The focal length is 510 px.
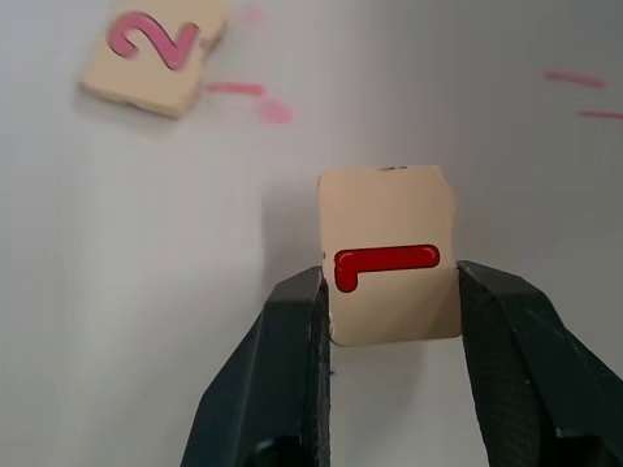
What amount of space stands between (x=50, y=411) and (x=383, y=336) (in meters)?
0.07

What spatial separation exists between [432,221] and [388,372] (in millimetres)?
33

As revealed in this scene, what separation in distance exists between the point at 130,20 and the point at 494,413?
0.12 metres

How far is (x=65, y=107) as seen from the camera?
0.409ft

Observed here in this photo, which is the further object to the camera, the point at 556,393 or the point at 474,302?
the point at 474,302

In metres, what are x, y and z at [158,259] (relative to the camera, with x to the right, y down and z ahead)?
(-0.033, 0.006, 0.114)

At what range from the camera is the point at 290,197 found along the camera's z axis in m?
0.12

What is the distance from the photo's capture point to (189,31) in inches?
5.11

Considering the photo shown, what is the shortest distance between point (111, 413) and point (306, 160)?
68 mm

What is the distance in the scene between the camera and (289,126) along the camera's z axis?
125mm

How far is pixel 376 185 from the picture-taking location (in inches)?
4.00

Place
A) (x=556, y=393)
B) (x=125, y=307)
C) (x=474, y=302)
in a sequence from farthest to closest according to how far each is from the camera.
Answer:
(x=125, y=307) → (x=474, y=302) → (x=556, y=393)

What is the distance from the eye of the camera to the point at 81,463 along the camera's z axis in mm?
102

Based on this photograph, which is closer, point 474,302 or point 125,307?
point 474,302

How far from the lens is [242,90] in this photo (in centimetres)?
12.7

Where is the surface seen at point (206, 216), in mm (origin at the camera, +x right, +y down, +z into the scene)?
(-24, -4, 118)

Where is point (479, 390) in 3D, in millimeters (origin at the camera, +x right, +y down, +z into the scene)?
(29, 27, 87)

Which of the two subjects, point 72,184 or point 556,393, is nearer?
point 556,393

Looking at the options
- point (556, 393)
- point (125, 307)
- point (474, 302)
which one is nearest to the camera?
point (556, 393)

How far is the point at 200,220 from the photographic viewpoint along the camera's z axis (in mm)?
117

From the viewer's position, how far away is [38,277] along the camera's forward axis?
11.3 cm

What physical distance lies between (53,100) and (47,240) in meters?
0.04

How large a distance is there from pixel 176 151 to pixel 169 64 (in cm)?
2.3
